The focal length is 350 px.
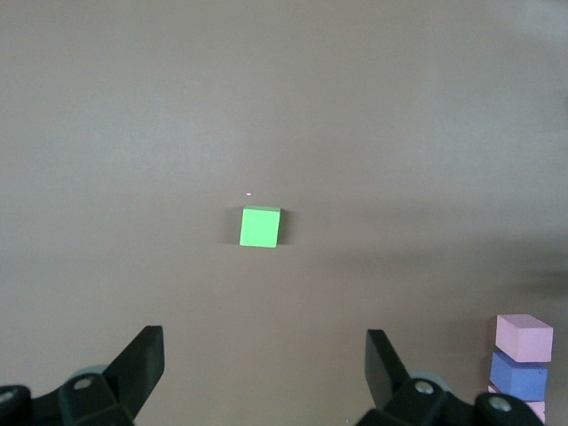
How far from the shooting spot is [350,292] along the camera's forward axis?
63.6 centimetres

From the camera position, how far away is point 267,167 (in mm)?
607

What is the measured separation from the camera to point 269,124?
59.7 centimetres

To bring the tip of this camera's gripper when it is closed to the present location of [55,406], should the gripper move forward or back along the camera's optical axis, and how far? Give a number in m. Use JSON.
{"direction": "back", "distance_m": 0.062}

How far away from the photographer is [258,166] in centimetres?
60.6

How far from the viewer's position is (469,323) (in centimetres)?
64.6

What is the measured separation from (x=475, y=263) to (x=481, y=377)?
22.9cm

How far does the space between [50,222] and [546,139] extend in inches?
35.39

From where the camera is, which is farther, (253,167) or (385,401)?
(253,167)

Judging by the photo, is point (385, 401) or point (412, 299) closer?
point (385, 401)

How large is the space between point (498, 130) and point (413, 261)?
275 mm

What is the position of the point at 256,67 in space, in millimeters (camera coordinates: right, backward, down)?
(-52, -585, -254)

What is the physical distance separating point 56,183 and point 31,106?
13.5 cm

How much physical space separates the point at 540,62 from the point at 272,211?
52.9cm

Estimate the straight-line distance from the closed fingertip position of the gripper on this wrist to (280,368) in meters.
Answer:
0.540

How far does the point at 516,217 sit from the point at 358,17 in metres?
0.453

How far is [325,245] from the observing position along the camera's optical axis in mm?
625

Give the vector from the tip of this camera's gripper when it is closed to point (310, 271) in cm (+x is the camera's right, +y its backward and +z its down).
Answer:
(5.3, -46.7, 3.7)

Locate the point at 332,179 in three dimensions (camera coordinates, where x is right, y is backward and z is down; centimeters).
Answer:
(8.1, -61.0, -6.6)

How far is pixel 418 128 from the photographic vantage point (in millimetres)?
600

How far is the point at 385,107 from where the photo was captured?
0.595 meters

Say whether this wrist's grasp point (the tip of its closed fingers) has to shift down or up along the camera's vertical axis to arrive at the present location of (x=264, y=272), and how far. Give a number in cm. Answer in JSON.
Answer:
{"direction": "down", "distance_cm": 3.9}

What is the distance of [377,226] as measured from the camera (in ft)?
2.038

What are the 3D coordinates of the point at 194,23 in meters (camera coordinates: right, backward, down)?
(-0.155, -0.575, -0.326)
